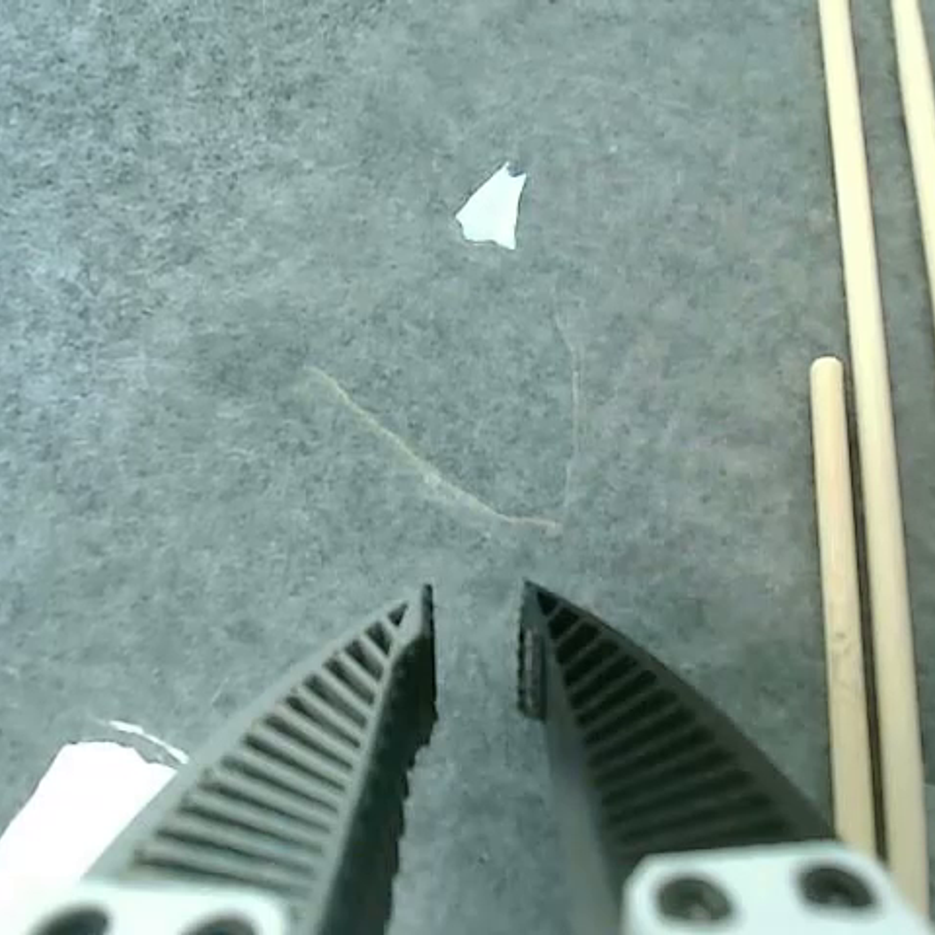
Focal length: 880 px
Operator: How wide is the white scrap from the gripper's point of view, in m? Roughly is fine. Digits only.
Robot: 0.01
Operator: From this vantage point, how far off is the white scrap, in m? Roughly is fine. Digits only.
Robot: 0.18
Operator: How far away does the loose chopsticks sit from the point where this was shot, in m? Roughly is fine. Digits only.
Robot: 0.16
